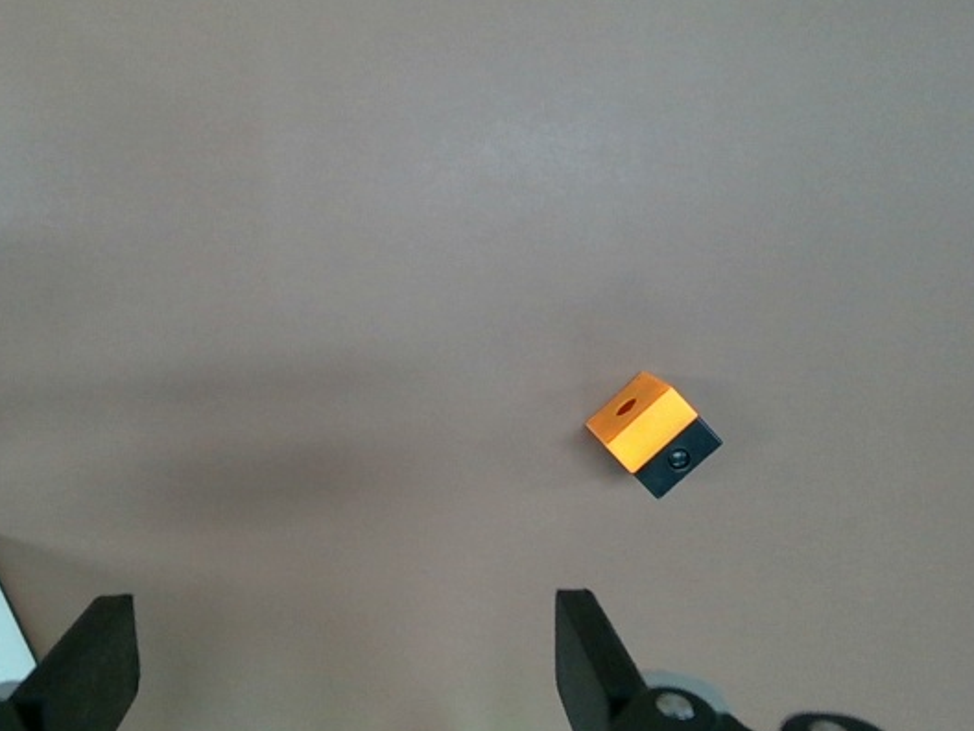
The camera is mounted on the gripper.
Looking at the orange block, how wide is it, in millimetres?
71 millimetres

